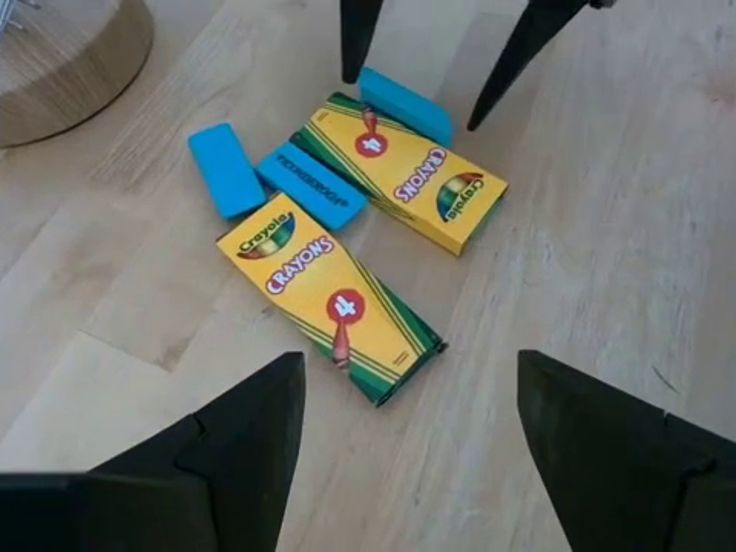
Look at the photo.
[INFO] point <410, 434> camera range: 18 centimetres
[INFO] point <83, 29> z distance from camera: 24 centimetres
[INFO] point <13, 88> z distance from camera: 22 centimetres
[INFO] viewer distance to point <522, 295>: 21 centimetres
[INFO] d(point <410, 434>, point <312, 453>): 4 centimetres
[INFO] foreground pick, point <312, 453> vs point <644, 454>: Point <644, 454>
